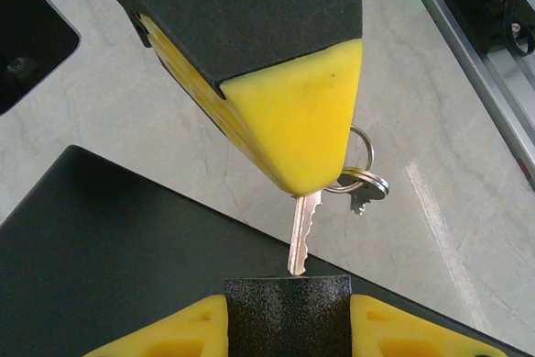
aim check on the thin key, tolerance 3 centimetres yes
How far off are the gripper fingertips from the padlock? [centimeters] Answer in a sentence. The padlock is located 0.8 centimetres from the end effector's fingertips.
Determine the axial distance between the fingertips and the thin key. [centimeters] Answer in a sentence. Projected onto the approach axis, the distance from the fingertips to the thin key comes to 1.2 centimetres.
